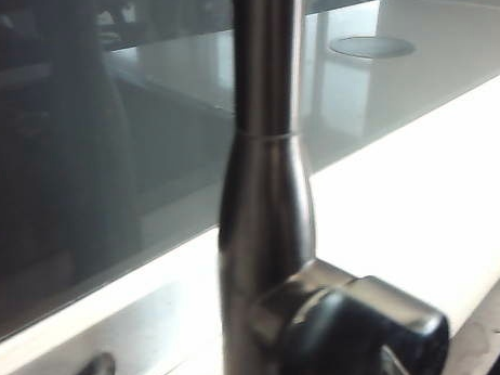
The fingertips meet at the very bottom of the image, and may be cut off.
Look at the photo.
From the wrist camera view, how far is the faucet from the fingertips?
6.5 centimetres
